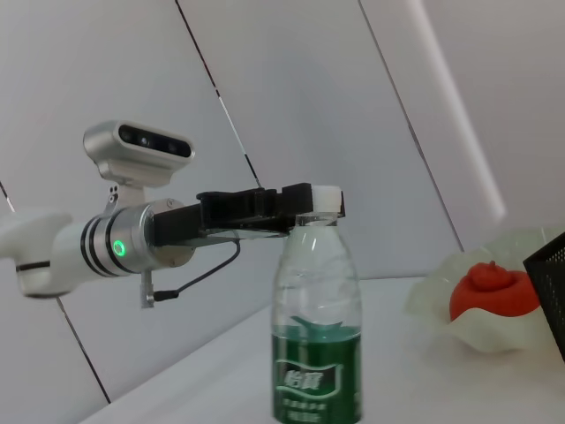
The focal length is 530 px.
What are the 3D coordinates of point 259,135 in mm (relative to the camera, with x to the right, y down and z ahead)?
(-52, -143, 979)

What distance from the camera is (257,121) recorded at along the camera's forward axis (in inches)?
38.15

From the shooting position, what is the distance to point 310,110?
84.5 cm

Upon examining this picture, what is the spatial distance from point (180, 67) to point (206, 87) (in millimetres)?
58

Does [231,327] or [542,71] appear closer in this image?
[542,71]

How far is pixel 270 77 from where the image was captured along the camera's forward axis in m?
0.890

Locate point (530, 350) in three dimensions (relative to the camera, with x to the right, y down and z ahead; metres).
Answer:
(0.208, 0.118, 0.465)

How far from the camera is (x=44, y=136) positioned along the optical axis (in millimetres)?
886

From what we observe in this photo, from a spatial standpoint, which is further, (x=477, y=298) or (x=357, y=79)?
(x=357, y=79)

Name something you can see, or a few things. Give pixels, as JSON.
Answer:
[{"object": "cap", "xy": [318, 199]}, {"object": "bottle", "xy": [316, 327]}]

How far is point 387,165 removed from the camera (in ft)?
2.495

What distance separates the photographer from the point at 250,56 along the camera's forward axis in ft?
2.993

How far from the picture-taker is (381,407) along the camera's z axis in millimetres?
478

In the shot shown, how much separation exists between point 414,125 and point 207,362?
0.467 meters

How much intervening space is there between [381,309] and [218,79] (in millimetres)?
548

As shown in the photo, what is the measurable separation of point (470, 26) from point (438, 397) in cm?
39.0

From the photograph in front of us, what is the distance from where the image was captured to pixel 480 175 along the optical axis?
64.9 cm

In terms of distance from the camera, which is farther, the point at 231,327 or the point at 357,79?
the point at 231,327
